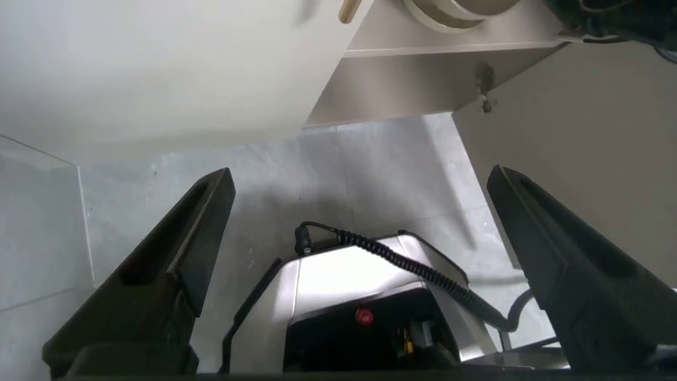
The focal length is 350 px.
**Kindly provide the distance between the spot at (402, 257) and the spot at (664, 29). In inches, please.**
Best guess: 17.6 inches.

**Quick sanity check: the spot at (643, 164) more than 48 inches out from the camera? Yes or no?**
no

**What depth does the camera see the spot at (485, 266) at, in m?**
0.924 metres, roughly.

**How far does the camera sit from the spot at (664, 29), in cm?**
That's 40.2 centimetres.

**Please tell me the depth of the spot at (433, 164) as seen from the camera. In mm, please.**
920 millimetres.

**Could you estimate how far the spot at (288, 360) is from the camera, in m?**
The spot at (288, 360) sits about 0.533 metres away.

